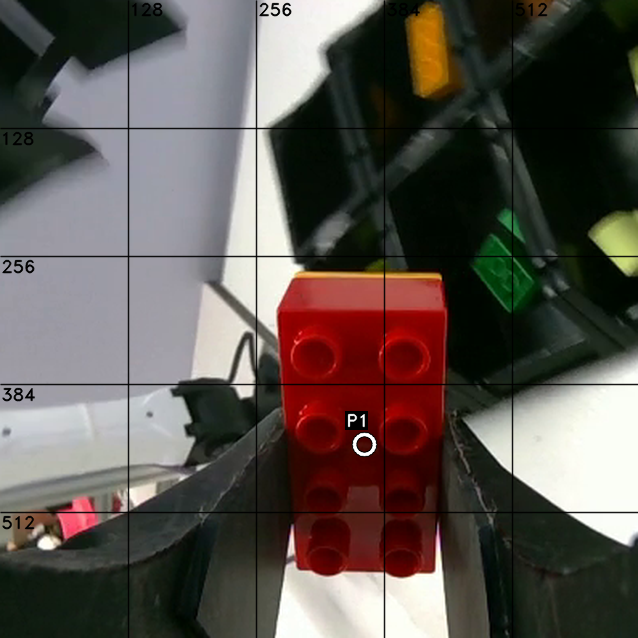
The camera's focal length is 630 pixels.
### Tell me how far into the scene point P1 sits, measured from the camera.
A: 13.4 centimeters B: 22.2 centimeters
A: 13.4 centimeters

